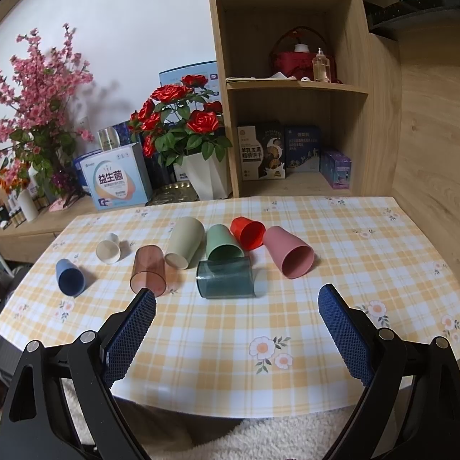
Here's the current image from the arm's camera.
If the blue cup @ column 70, row 278 were pushed to the right in the image, would it end up nearer the photo's centre?
Answer: Yes
Going to the green cup @ column 223, row 245 after the blue cup @ column 70, row 278, would the gripper head left or right?
Answer: Right
A person faces the camera. To push the beige cup @ column 187, row 234 toward the pink cup @ column 291, row 265, which way should they slide it, their left or right?
Answer: Left
